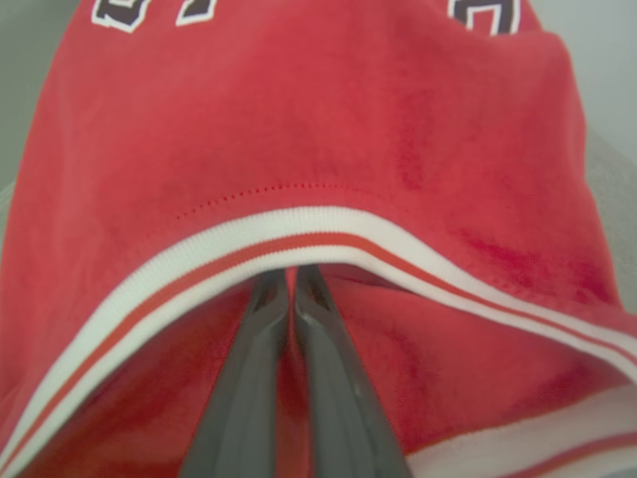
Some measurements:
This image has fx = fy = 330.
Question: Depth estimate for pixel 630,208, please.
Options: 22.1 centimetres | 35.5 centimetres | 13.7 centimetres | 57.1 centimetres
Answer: 22.1 centimetres

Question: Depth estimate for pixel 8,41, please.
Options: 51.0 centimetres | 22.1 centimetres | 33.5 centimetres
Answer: 51.0 centimetres

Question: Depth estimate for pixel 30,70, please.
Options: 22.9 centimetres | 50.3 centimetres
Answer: 50.3 centimetres

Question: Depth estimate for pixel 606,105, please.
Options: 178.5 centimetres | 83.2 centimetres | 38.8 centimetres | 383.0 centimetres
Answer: 38.8 centimetres

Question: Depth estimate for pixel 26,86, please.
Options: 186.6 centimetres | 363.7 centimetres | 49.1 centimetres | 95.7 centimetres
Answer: 49.1 centimetres

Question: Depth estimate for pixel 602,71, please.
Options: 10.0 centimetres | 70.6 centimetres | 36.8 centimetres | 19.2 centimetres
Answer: 36.8 centimetres

